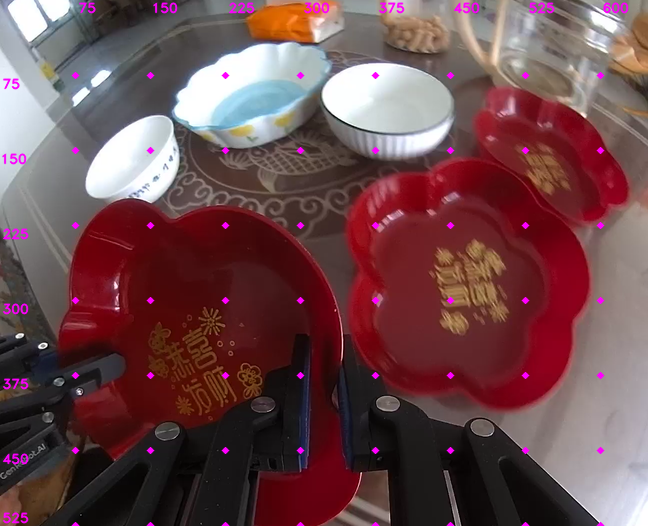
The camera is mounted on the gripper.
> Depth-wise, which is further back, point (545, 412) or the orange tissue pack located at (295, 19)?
the orange tissue pack located at (295, 19)
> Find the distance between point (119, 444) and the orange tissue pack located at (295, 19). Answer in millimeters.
559mm
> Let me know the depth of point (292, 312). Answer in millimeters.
133mm
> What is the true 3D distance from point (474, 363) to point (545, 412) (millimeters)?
75mm
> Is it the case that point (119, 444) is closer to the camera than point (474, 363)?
yes
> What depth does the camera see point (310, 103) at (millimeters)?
274mm
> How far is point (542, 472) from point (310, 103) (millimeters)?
313mm
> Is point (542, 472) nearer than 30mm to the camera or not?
no
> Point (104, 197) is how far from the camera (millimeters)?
231mm
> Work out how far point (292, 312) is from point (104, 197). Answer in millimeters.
230mm
